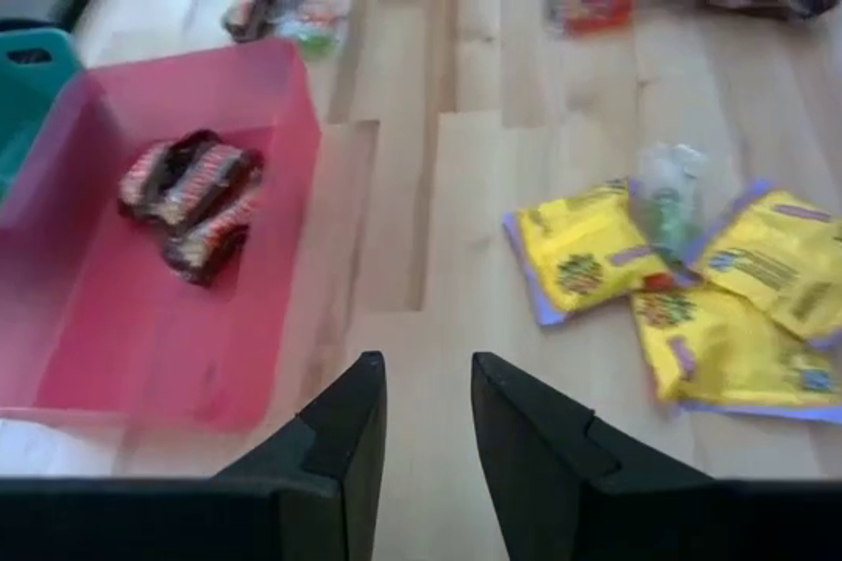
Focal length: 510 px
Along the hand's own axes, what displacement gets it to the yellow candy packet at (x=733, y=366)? Right by 15.0 centimetres, down by 5.8 centimetres, forward by 10.7 centimetres
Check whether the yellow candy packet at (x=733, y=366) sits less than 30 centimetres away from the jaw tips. Yep
